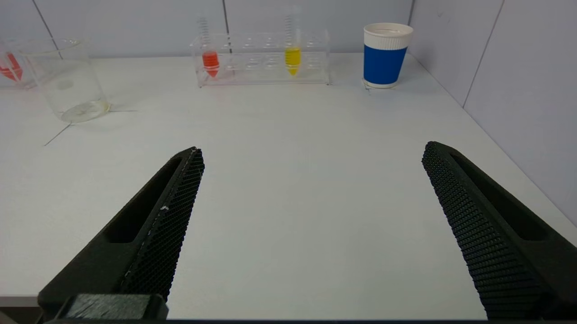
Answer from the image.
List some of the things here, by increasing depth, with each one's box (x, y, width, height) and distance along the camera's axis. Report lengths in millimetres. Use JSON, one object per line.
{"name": "clear beaker", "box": [17, 38, 93, 85], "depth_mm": 397}
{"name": "blue paper cup", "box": [363, 23, 50, 65], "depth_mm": 451}
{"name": "tube with yellow liquid", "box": [284, 6, 17, 70], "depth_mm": 495}
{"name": "tube with red liquid", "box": [197, 16, 23, 62], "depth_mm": 515}
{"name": "clear test tube rack", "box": [191, 31, 140, 56], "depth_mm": 644}

